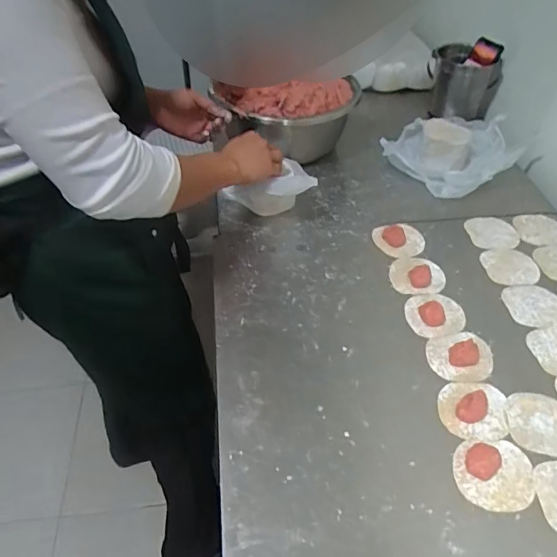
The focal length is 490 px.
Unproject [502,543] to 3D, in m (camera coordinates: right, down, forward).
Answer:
(0.221, 0.261, 0.482)

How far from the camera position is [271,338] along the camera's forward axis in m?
0.659

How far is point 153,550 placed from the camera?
46.21 inches

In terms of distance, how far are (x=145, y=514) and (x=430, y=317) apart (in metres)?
0.930

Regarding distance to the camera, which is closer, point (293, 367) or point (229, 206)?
point (293, 367)

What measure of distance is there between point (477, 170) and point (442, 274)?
0.272 metres

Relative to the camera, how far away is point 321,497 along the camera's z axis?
51.3 centimetres

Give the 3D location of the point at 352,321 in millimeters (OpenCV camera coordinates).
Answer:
(104, 60, 690)

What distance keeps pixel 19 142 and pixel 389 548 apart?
0.548m

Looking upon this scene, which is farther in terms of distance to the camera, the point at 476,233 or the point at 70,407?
the point at 70,407

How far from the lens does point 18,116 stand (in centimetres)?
46.3

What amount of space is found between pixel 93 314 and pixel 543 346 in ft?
2.115

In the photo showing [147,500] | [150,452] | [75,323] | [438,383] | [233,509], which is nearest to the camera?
[233,509]

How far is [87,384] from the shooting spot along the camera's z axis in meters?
1.517

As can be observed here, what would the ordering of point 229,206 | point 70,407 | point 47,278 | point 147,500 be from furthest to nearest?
point 70,407 → point 147,500 → point 229,206 → point 47,278

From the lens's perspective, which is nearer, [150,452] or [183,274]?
[183,274]

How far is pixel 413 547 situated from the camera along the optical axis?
1.574 feet

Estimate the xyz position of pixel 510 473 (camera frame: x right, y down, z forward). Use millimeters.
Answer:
(251, 211, 530)

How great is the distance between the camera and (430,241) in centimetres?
80.4

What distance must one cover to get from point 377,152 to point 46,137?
710 mm

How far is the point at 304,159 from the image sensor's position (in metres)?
0.927

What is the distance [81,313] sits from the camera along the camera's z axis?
29.26 inches

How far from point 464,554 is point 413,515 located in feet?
0.183
